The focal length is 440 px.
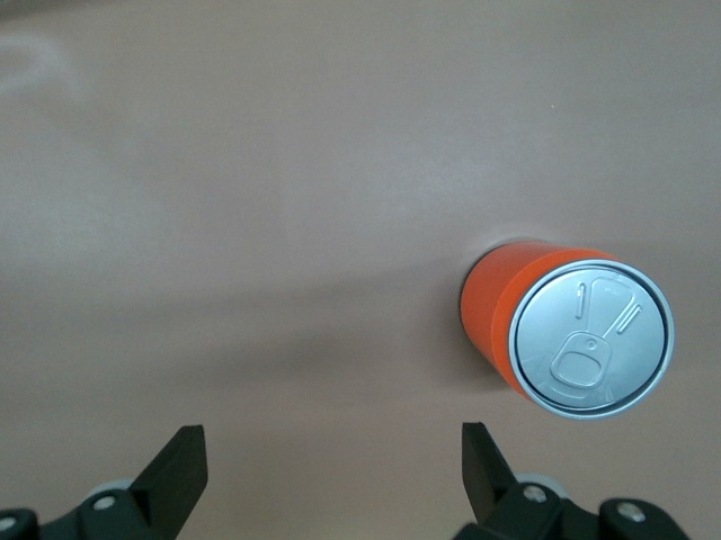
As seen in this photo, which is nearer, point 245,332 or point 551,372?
point 551,372

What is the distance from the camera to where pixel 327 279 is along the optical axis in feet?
2.09

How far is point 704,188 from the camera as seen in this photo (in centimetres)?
60.5

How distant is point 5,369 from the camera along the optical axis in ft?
2.20

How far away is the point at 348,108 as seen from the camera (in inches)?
23.96

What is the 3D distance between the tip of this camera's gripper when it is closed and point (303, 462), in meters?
0.57

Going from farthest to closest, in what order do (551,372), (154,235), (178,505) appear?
1. (154,235)
2. (551,372)
3. (178,505)

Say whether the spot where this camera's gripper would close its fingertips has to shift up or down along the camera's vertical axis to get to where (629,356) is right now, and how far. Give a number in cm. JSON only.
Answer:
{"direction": "down", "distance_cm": 2.5}

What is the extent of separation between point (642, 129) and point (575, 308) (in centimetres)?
33.9

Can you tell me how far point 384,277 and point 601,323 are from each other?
293 mm

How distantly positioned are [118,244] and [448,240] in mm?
485

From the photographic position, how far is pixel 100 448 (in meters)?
0.68

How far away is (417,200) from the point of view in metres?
0.62

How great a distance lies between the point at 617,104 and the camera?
0.60 metres

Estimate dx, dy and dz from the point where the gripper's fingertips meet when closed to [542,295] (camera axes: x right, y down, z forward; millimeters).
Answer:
(188, -36, 266)

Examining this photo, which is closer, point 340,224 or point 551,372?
point 551,372

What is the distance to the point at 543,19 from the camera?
587 millimetres

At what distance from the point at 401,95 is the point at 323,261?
0.847 feet

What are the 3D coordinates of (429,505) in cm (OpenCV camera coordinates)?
(10.3, 36.5, 67.4)

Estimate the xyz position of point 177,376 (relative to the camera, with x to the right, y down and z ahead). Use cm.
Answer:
(-28.4, 16.0, 66.3)

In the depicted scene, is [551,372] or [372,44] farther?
[372,44]

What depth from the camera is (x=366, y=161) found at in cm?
61.6

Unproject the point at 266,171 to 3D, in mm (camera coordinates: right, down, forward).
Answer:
(-138, -143, 622)

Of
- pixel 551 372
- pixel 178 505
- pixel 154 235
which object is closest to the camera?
pixel 178 505

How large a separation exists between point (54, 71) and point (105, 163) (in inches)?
5.70

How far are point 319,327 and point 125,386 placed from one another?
0.32 metres

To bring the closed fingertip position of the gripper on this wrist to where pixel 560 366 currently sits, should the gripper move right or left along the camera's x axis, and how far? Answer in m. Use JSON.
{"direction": "right", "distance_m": 0.210}
